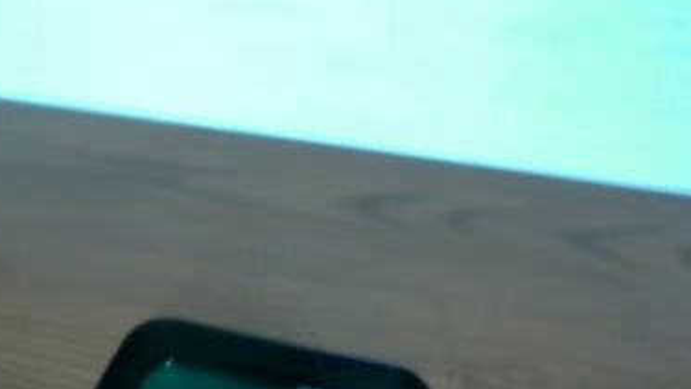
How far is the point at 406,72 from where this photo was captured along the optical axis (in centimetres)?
56.9

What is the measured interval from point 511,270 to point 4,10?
0.538m

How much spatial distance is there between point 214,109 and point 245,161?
7.1 centimetres

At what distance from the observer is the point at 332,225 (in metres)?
0.521

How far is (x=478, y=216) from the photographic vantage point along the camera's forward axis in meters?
0.552

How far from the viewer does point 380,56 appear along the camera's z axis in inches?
22.12

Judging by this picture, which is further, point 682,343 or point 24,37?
point 24,37

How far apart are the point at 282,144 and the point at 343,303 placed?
0.224m

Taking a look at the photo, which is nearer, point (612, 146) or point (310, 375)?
point (310, 375)

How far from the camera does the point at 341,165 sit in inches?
23.50

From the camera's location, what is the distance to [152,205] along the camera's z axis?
51.8 centimetres

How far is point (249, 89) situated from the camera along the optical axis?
59.5 cm

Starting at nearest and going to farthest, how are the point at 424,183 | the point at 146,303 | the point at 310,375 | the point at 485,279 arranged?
the point at 310,375 < the point at 146,303 < the point at 485,279 < the point at 424,183

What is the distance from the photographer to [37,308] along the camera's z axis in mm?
412

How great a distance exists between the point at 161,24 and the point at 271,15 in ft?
0.359

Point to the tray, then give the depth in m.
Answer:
(262, 377), 0.376 m

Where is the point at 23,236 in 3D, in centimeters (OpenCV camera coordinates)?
(-26.5, 3.5, 47.1)

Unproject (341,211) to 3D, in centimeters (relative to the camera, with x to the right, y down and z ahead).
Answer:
(-0.4, 1.5, 54.0)
